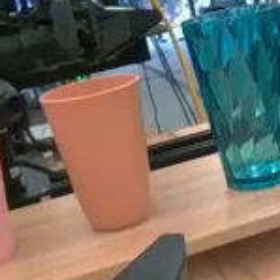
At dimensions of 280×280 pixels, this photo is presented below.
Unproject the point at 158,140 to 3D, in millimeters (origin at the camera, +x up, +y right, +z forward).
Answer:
(0, 30, 913)

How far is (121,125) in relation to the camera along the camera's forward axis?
503 millimetres

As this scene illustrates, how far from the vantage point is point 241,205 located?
51.9cm

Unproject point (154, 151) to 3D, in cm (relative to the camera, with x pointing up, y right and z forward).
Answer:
(-1.6, 2.3, 86.5)

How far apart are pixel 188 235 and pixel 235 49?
16.2 cm

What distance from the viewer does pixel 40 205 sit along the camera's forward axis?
2.084 ft

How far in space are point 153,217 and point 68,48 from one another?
0.191 m

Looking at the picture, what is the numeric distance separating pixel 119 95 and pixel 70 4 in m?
0.159

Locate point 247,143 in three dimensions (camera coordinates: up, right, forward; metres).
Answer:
(-0.003, 0.097, 0.542)

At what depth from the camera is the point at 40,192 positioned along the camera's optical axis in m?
0.759

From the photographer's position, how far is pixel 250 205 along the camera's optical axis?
0.515m

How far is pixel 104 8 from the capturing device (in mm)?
652

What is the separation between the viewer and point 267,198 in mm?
524

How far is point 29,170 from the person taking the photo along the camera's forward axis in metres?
0.802

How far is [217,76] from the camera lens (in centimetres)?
52.8
